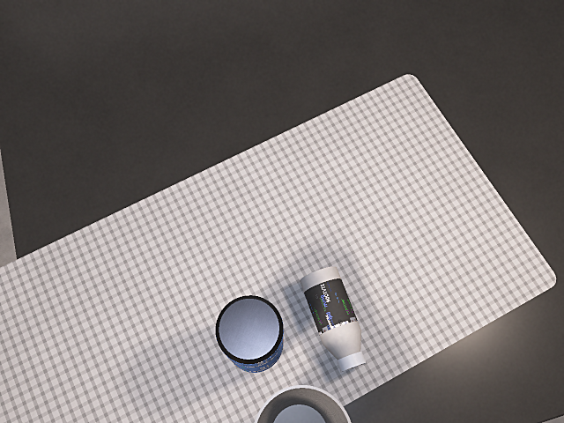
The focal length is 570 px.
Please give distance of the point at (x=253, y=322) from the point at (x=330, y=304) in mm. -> 115 mm
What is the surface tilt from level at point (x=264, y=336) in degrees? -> 0 deg
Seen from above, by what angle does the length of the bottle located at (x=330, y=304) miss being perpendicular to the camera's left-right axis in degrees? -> 19 deg
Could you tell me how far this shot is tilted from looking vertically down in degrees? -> 20 deg
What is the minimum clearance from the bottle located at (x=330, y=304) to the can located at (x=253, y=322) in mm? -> 39 mm
